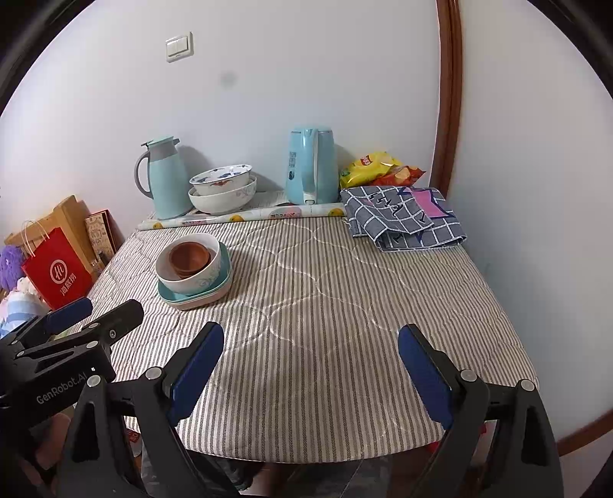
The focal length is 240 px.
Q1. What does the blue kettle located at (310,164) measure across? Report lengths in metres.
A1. It's about 0.126 m across.

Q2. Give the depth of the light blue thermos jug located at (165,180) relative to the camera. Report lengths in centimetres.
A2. 54.2 cm, roughly.

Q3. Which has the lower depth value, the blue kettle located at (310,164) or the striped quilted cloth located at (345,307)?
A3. The striped quilted cloth sits closer.

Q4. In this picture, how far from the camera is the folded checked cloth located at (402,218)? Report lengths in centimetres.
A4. The camera is 50.0 cm from the folded checked cloth located at (402,218).

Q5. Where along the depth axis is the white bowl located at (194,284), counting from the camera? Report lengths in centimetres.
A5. Its depth is about 32.7 cm.

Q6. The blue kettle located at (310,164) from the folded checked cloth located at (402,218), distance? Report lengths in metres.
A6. Straight line: 0.237 m.

